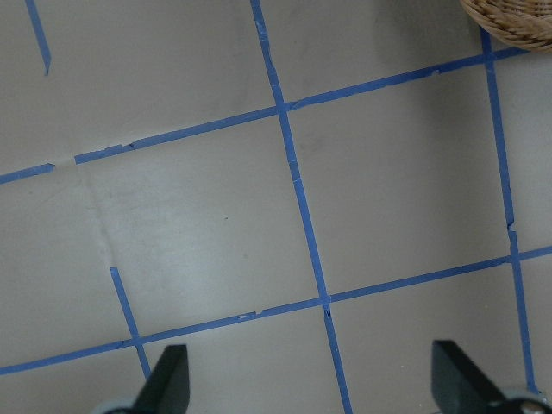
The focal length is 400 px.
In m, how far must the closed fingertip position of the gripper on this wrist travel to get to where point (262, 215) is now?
0.33

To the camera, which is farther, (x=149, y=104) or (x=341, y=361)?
(x=341, y=361)

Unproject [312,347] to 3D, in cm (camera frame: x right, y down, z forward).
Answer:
(4.4, 17.9, 51.3)

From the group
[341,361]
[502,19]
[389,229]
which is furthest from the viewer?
[341,361]

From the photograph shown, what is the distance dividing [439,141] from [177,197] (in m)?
0.31

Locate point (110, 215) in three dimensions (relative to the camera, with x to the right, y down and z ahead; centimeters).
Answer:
(-20.1, 1.0, 48.3)

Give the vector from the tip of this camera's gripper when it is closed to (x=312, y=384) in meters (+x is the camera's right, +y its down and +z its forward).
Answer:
(0.034, 0.174, 0.363)

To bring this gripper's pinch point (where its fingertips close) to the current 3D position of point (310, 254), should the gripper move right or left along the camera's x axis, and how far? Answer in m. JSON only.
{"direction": "right", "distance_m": 0.029}

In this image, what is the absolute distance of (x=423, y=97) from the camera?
1.482 ft

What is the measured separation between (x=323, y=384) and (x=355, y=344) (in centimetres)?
6.9

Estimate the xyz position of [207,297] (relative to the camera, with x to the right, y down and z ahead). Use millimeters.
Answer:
(-88, 113, 501)

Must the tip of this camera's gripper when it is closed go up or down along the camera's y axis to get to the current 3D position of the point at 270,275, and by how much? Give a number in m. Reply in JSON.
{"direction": "down", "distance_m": 0.027}

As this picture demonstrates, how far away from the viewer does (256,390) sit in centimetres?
52.6

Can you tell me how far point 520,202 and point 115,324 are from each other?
520mm

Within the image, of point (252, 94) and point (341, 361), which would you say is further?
point (341, 361)

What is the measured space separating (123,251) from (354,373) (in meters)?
0.33

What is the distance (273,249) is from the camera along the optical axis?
0.49 metres

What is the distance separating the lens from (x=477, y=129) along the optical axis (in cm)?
45.8

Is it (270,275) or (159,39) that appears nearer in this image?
(159,39)

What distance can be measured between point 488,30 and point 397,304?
0.32m

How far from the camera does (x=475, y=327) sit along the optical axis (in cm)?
50.5

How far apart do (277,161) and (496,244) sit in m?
0.28

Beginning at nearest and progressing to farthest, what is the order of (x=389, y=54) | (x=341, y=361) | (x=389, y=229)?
(x=389, y=54) → (x=389, y=229) → (x=341, y=361)

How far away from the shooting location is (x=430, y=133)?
1.507 feet

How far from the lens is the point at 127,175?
0.47 m

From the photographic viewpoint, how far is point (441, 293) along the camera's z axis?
1.629ft

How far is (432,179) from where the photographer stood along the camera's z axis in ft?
1.54
